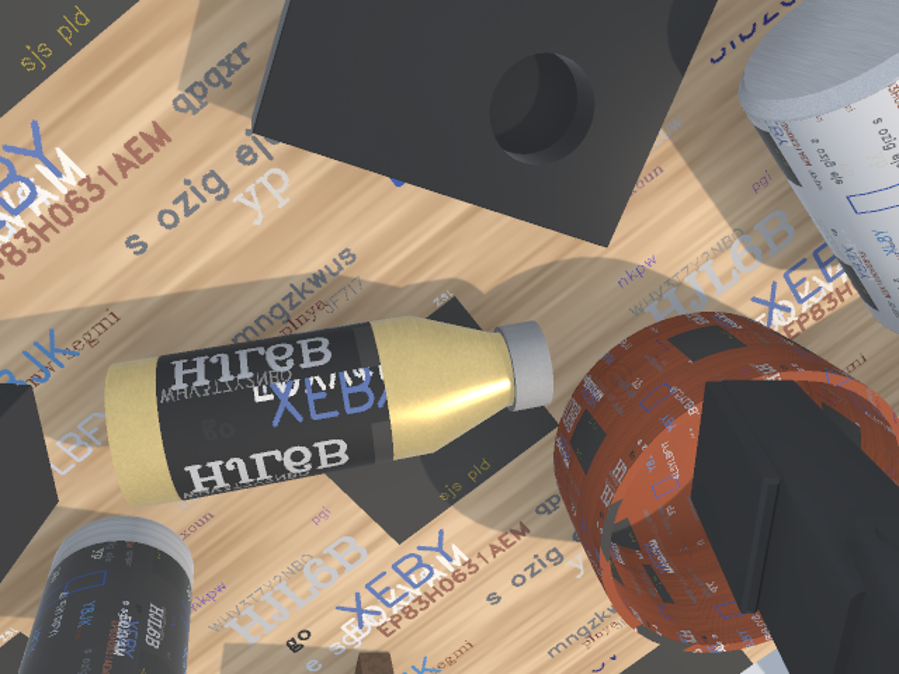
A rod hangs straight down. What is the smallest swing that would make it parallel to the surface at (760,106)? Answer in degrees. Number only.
1

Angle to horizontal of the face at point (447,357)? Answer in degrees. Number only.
52

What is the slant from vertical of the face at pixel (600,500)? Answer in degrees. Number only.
2

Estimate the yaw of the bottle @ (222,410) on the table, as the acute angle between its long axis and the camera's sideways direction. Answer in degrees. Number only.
5

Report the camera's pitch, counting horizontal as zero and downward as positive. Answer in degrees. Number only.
63

